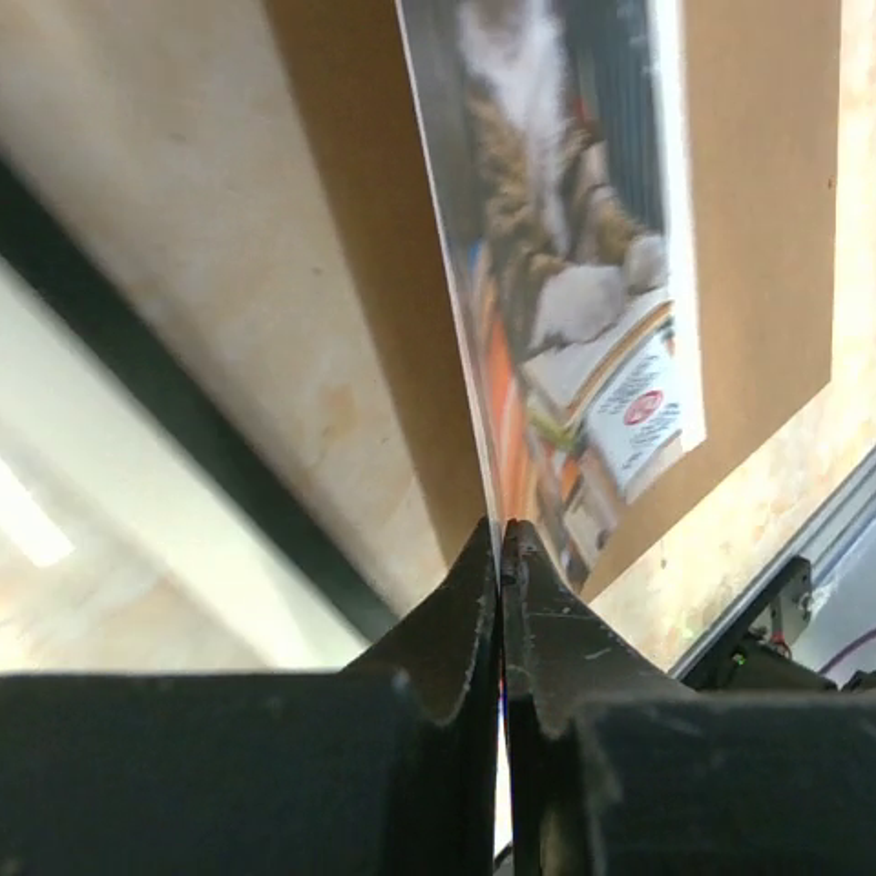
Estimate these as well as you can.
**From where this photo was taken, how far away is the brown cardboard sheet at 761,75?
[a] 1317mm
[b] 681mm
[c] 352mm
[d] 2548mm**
[c]

